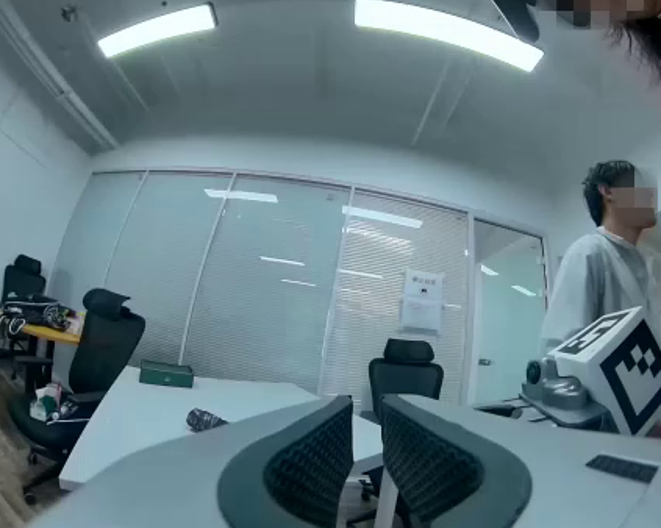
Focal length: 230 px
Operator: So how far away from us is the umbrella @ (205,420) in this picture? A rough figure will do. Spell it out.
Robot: Fifty-seven centimetres.
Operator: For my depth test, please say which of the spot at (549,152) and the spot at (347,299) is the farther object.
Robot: The spot at (549,152).
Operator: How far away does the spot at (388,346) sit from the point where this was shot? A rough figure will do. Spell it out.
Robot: One hundred forty-seven centimetres.
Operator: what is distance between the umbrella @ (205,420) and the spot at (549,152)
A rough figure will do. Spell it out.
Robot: Three hundred eighty-five centimetres.
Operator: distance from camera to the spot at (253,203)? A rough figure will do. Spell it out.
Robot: One hundred ninety-eight centimetres.
